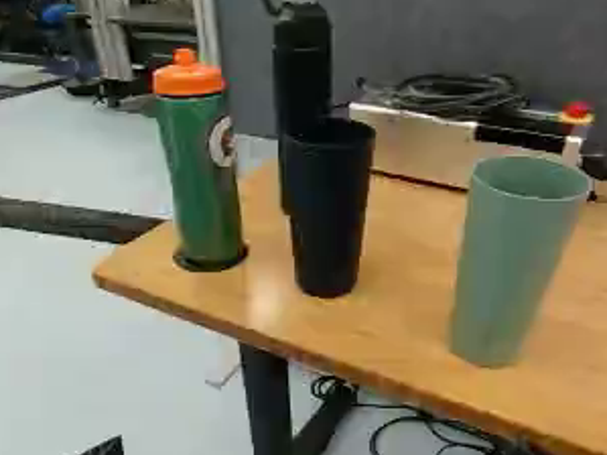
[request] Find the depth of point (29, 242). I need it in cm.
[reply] I'd estimate 207.3 cm.
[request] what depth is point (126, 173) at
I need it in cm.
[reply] 277.3 cm.
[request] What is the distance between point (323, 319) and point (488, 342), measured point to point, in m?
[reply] Close to 0.164 m.
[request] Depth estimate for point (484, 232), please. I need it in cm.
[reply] It's roughly 37.1 cm from the lens.
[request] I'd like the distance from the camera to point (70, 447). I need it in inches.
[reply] It's about 43.9 in away.
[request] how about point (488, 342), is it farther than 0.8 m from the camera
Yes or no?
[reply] No
